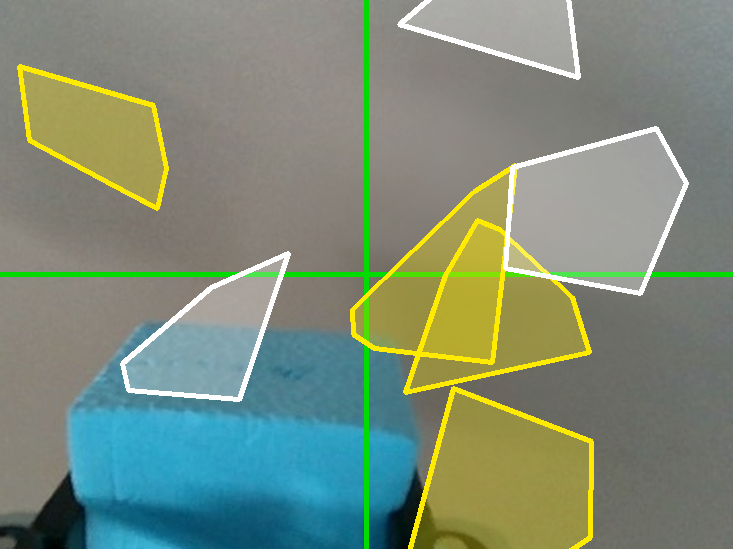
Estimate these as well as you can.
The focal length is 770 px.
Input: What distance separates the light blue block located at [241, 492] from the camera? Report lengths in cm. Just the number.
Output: 12.8
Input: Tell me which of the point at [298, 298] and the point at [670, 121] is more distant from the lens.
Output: point at [298, 298]
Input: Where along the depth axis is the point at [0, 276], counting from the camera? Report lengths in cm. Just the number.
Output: 31.0
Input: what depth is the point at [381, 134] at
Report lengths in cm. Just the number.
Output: 27.3
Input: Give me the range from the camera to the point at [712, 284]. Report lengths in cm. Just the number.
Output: 29.0
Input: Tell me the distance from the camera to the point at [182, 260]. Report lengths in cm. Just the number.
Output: 30.1
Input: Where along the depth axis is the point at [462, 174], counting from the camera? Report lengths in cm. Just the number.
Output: 27.8
